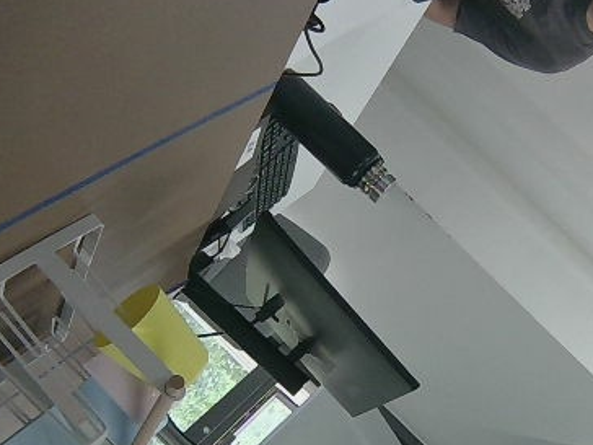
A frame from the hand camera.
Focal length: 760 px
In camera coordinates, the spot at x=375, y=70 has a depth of 1.48 m.
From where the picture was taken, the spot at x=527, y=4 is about 1.55 m away.
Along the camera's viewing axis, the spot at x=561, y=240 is 2.57 m out.
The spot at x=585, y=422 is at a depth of 2.41 m.
